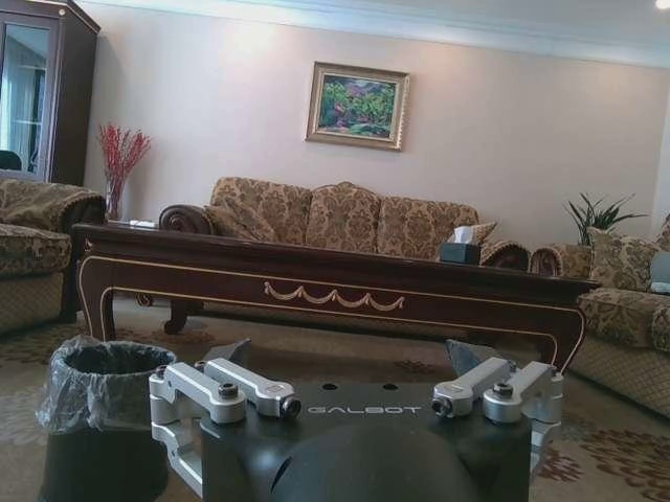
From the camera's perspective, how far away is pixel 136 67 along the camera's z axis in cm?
336.4

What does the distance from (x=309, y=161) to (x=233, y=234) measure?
118.7cm

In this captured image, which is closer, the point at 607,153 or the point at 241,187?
the point at 241,187

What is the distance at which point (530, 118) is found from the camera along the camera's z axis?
3.409 m

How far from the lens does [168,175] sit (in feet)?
11.120

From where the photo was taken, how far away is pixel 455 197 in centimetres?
341.1

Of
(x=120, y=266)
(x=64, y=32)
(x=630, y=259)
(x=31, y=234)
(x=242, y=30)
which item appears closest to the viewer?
(x=120, y=266)

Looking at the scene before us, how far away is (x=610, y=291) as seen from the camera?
1833 mm

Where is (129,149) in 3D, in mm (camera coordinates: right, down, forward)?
(-1626, -851, 3299)

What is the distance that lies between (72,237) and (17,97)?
6.431 feet

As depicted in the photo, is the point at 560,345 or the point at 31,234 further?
the point at 31,234

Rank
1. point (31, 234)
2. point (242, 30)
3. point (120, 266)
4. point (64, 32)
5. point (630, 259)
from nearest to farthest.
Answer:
point (120, 266)
point (31, 234)
point (630, 259)
point (64, 32)
point (242, 30)

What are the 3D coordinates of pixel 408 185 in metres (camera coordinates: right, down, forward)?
(0.653, -0.569, 3.412)

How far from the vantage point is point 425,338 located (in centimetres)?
251.5

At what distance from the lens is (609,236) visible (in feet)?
6.958

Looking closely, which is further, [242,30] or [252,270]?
[242,30]

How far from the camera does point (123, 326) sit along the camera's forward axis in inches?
80.77

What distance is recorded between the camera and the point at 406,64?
3.396 metres

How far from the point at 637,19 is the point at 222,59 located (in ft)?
10.812

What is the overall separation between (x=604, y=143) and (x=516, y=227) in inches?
40.68

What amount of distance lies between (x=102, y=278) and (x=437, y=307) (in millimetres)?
1097

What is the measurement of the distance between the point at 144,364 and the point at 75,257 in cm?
131.9

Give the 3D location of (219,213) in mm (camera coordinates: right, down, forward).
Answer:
(-702, -254, 2596)
